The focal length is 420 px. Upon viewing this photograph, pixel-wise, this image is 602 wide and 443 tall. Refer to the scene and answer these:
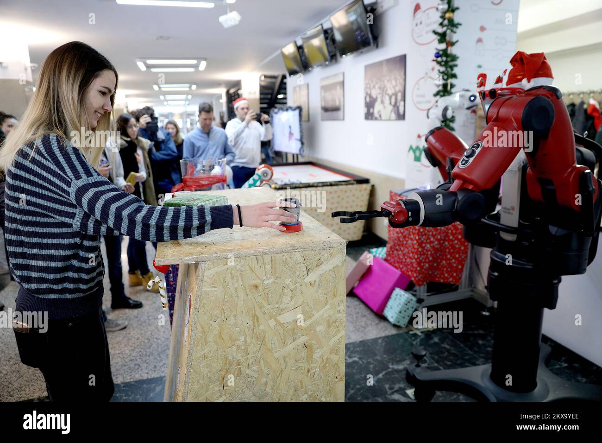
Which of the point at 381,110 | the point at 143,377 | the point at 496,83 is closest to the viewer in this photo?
the point at 496,83

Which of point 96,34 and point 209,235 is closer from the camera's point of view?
point 209,235

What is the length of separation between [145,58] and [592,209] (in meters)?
9.09

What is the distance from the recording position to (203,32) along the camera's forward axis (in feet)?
21.8

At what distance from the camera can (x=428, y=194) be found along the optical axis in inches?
60.2

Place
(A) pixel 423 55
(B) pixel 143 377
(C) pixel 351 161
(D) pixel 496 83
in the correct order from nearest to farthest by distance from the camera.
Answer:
(D) pixel 496 83
(B) pixel 143 377
(A) pixel 423 55
(C) pixel 351 161

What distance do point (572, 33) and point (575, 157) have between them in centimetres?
556

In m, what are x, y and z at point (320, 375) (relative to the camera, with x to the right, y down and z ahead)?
(0.06, 0.49, 1.33)

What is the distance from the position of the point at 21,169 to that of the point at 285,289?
797 millimetres

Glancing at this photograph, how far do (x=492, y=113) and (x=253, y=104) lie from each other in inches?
371

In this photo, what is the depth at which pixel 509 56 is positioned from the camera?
3547 millimetres

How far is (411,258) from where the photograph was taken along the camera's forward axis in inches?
123

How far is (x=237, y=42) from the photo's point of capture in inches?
298

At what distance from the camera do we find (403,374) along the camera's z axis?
2455 millimetres

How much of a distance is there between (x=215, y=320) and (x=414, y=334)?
6.70 feet

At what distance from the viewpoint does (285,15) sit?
5.81 metres

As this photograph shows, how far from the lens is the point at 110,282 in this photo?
3.33 meters

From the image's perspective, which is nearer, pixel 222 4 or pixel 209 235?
pixel 209 235

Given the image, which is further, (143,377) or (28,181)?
(143,377)

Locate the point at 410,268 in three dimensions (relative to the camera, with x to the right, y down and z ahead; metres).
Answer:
(0.83, 0.36, 3.16)

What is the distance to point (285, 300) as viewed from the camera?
1258 mm

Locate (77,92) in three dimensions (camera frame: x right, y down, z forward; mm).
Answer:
(-642, -369, 1195)

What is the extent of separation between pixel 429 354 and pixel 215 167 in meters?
1.78
